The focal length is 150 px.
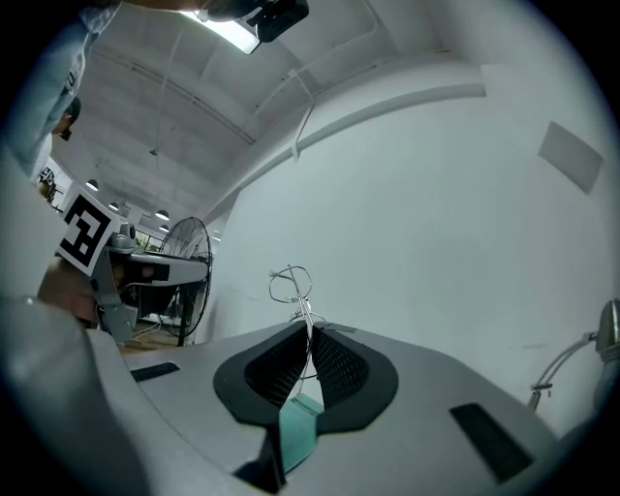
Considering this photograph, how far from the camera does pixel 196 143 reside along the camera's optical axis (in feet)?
6.609

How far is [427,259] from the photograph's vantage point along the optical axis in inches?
12.21

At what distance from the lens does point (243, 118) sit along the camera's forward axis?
1613 mm

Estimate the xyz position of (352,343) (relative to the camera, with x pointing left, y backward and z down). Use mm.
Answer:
(-23, -73, 53)

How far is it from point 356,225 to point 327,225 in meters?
0.116

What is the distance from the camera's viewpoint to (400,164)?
44.1 cm

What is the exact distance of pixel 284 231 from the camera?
0.713m

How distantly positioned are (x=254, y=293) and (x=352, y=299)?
504mm

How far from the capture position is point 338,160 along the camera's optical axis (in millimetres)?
657

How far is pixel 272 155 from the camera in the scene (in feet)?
3.714

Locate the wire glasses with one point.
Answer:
(288, 285)

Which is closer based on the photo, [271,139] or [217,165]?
[271,139]

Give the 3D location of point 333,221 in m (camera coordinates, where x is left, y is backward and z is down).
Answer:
(-0.083, -0.542, -0.105)

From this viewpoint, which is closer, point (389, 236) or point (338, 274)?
point (389, 236)

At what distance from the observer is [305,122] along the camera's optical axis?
101.4cm

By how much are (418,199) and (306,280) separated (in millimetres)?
454

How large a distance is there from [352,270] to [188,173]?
4317mm

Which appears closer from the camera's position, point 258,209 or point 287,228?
point 287,228
